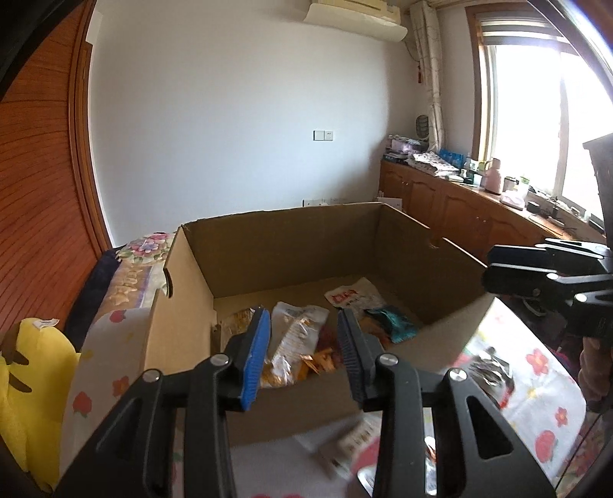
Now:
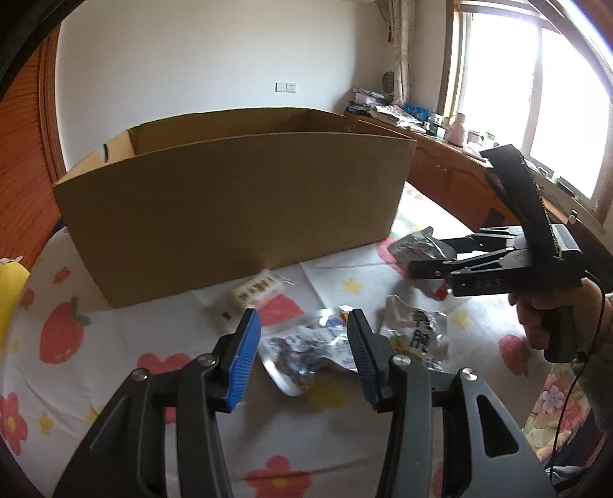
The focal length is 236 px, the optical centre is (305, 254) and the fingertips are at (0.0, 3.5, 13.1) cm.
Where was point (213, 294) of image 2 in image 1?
[315, 439]
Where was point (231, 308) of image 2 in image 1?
[338, 455]
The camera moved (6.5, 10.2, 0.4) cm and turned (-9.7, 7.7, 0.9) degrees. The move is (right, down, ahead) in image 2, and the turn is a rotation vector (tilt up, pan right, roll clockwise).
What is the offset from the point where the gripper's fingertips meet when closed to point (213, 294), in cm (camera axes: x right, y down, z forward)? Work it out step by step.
Match in image 1: (315, 439)
Lens distortion: too large to triangulate
Depth by eye ~ 18.5 cm
Right of the camera ~ -7.6 cm
Down from the camera ~ 3.3 cm
From the fingertips = (right, down, depth) - fingertips = (-7.6, 3.3, 18.5) - (0.0, 3.5, 13.1) = (-7.6, -0.2, 5.4) cm
Between the fingers? no
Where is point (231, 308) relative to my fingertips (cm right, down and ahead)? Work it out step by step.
Match in image 1: (338, 455)
Lens distortion: too large to triangulate
Depth by eye ~ 16.7 cm
Right of the camera ~ -5.5 cm
Down from the camera ~ 4.0 cm
From the fingertips = (right, down, depth) - fingertips = (-5.5, 4.0, 16.7) - (0.0, 3.5, 13.1) = (-5.5, 0.5, 3.6) cm
Between the fingers? no
